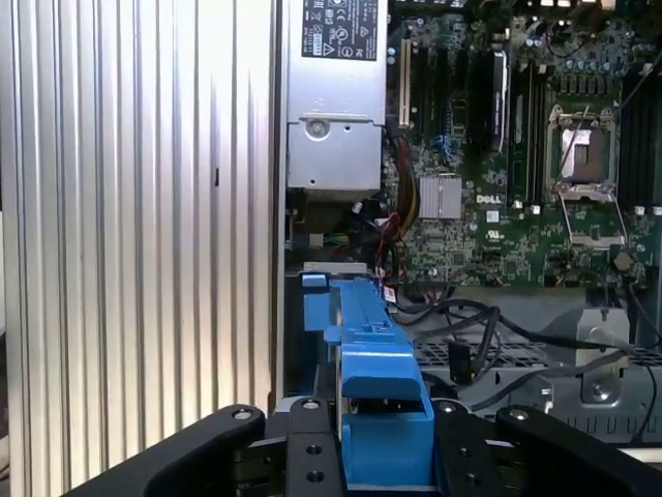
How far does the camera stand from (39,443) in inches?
17.54

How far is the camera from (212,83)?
17.51 inches

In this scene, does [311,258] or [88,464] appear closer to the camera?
[311,258]

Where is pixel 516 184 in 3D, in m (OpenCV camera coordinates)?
(0.200, -0.075, 0.439)

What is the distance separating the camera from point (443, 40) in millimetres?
431

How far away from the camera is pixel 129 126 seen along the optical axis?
44.1 cm

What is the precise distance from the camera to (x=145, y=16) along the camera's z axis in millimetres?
434

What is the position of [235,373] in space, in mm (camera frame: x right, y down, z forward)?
(-107, 134, 460)

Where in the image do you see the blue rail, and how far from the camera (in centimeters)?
(374, 389), 9.9 centimeters

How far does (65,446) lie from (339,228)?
391mm

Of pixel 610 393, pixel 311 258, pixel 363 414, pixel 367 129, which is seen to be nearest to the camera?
pixel 363 414

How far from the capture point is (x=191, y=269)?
450 mm

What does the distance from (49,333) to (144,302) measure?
0.361 ft

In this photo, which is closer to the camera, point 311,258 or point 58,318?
point 311,258

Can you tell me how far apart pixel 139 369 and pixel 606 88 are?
1.955 feet

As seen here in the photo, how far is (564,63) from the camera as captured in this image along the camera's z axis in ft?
1.43

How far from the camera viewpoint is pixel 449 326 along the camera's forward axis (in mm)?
446

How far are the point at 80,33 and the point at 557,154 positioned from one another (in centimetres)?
52.7
